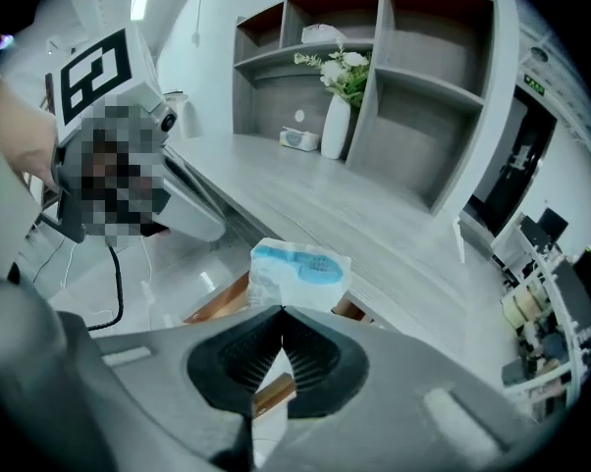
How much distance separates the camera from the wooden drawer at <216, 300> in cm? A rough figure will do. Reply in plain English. The camera is 21 centimetres from the wooden drawer at <216, 300>.
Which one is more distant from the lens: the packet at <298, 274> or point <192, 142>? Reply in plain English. It's point <192, 142>.
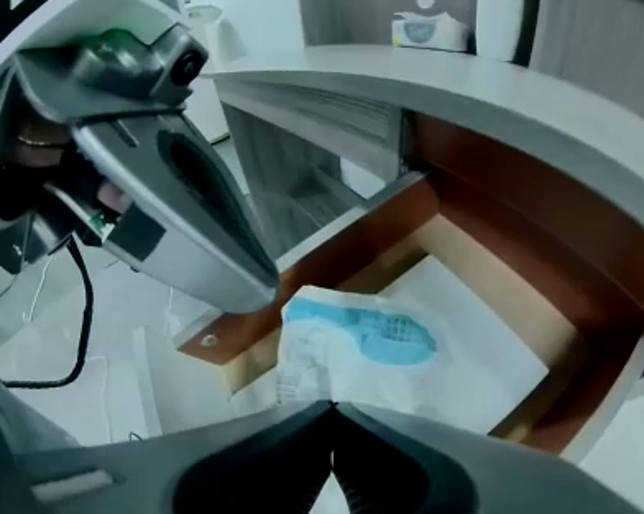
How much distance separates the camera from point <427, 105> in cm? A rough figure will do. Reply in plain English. The camera is 8 centimetres from point <427, 105>.
